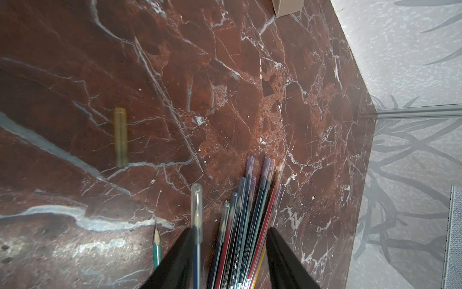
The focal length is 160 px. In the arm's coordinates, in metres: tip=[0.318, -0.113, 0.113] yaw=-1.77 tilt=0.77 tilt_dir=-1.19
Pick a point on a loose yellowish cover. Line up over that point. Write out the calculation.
Loose yellowish cover: at (121, 137)
Going straight down, the gripper lands at: (170, 188)
Error right in the picture ≈ -0.042 m
Error up in the picture ≈ 0.053 m
Picture right, in the arm's axes = (cos(yaw), sin(yaw)) = (cos(-1.77), sin(-1.77)) = (-0.198, -0.980)
Picture up, in the arm's axes = (-sin(yaw), cos(yaw)) = (0.980, -0.198)
Move = error right × picture right + error up × picture up = -0.042 × (-0.198, -0.980) + 0.053 × (0.980, -0.198) = (0.060, 0.031) m
New position = tip + move = (0.318, -0.113) + (0.060, 0.031) = (0.378, -0.082) m
Length of the move = √(0.060² + 0.031²) = 0.068 m
Lined up before moving (within 0.02 m)? 0.068 ≥ 0.02, so no
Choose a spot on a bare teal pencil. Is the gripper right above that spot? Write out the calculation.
Bare teal pencil: at (157, 247)
Going straight down, the gripper lands at: (170, 188)
Error right in the picture ≈ -0.017 m
Error up in the picture ≈ -0.054 m
Picture right, in the arm's axes = (cos(yaw), sin(yaw)) = (cos(-1.77), sin(-1.77)) = (-0.198, -0.980)
Picture up, in the arm's axes = (-sin(yaw), cos(yaw)) = (0.980, -0.198)
Move = error right × picture right + error up × picture up = -0.017 × (-0.198, -0.980) + (-0.054) × (0.980, -0.198) = (-0.050, 0.027) m
New position = tip + move = (0.318, -0.113) + (-0.050, 0.027) = (0.268, -0.086) m
Length of the move = √((-0.050)² + 0.027²) = 0.057 m
Lined up (within 0.02 m)? 0.057 ≥ 0.02, so no
